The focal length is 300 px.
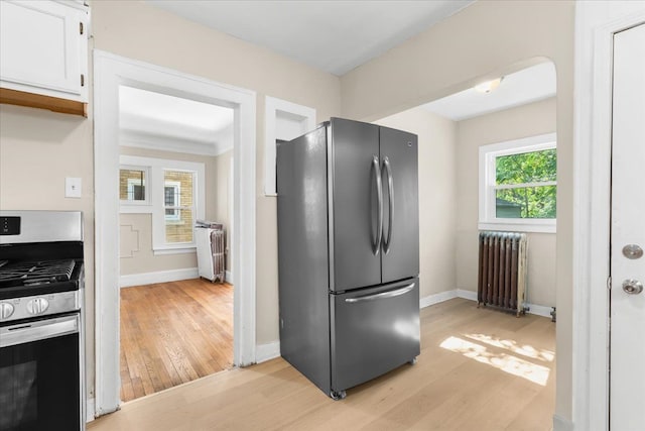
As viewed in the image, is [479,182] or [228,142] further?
[228,142]

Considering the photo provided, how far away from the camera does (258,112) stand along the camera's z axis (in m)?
2.54

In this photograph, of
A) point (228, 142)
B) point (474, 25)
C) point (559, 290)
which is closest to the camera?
point (559, 290)

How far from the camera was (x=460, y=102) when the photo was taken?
372 centimetres

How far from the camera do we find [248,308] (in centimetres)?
246

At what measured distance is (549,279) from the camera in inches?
140

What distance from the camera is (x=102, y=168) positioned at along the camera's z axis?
1.85m

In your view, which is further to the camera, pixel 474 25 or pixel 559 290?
pixel 474 25

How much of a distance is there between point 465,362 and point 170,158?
5.49 meters

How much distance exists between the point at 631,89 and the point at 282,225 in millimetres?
2225

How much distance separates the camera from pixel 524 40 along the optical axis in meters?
1.77

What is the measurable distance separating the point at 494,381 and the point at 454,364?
302mm

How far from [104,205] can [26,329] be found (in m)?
0.91

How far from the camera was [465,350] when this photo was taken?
2.69 meters

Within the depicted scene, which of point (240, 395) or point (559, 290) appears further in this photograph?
point (240, 395)

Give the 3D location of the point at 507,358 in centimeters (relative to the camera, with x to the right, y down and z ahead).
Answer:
(154, 119, 253)

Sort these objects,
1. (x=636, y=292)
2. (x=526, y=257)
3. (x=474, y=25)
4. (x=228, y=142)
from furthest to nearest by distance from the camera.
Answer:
(x=228, y=142) > (x=526, y=257) > (x=474, y=25) > (x=636, y=292)

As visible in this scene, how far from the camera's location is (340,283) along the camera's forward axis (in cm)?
198

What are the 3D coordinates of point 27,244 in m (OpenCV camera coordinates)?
(-1.57, 0.16, 1.62)

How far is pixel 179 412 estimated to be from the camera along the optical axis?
188 centimetres

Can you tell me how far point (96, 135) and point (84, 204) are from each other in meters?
0.42

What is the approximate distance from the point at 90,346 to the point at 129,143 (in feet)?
14.3

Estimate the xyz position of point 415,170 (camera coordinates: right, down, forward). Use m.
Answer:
(0.74, -0.36, 2.41)
